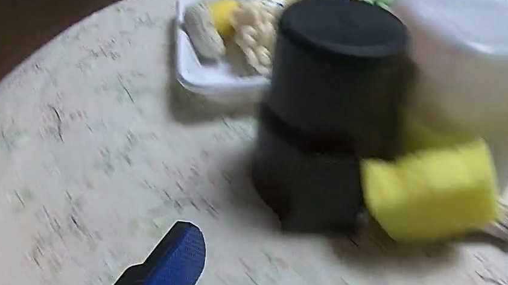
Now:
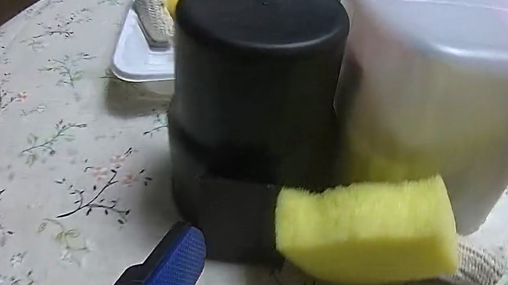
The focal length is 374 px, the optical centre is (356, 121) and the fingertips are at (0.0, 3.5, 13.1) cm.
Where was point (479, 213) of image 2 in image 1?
[506, 178]
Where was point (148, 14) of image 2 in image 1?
[199, 34]
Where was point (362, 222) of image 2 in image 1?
[434, 180]
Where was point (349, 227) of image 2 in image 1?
[425, 184]
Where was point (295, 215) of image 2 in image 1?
[380, 181]
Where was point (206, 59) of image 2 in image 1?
[307, 64]
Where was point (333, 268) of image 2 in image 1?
[409, 223]
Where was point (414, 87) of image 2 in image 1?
[457, 77]
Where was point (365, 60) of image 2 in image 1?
[420, 60]
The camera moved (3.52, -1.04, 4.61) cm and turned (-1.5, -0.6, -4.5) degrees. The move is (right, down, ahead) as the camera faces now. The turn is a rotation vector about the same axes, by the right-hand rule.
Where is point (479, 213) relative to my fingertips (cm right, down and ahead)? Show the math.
Match in image 1: (506, 178)
Lens distortion: large, but it has little effect on this depth
Corrected for the turn = (506, 178) rotated by (1.5, 0.6, 4.5) degrees = (505, 180)
Disparity in y = 180 - 213 = -33 px
Pixels from centre = 180 - 121 = 59 px
Depth = (focal length × move down - pixels from centre × move ahead) / disparity = (374 × (-1.04) - 59 × 4.61) / (-33) = (-388.96 - 271.99) / (-33) = -660.95 / (-33) = 20.0 cm
Right of the camera ≈ 7.0 cm
Down from the camera ≈ 5.3 cm
From the fingertips = (right, down, depth) - fingertips = (7.0, 5.3, 20.0) - (0.0, 3.5, 13.1) = (7.0, 1.8, 6.9) cm
Between the fingers? no
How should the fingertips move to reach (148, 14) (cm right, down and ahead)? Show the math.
Match in image 1: (199, 34)
Lens distortion: too large to triangulate
Depth ≈ 25.3 cm
Right of the camera ≈ -16.4 cm
Down from the camera ≈ -8.4 cm
From the fingertips = (right, down, depth) - fingertips = (-16.4, -8.4, 25.3) - (0.0, 3.5, 13.1) = (-16.4, -11.9, 12.2) cm
Between the fingers? no
